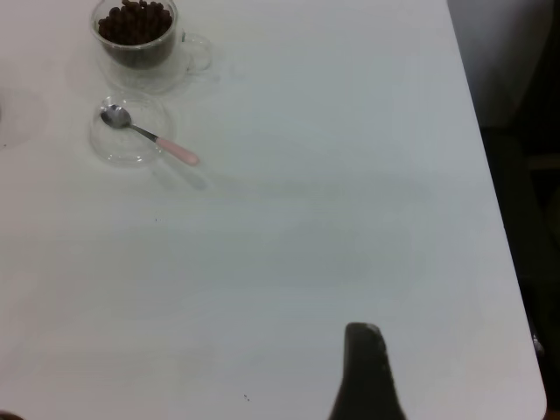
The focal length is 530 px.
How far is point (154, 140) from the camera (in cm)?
54.5
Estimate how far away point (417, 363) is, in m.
0.46
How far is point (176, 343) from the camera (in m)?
0.46
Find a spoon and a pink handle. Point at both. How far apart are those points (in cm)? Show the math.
Spoon: at (115, 115), depth: about 56.0 cm
Pink handle: at (179, 152), depth: about 53.3 cm
Difference in the image plane: about 8.2 cm
Depth difference = 56.0 - 53.3 = 2.7 cm
Total distance = sqrt(difference in the image plane^2 + depth difference^2) = sqrt(8.2^2 + 2.7^2) = 8.6 cm
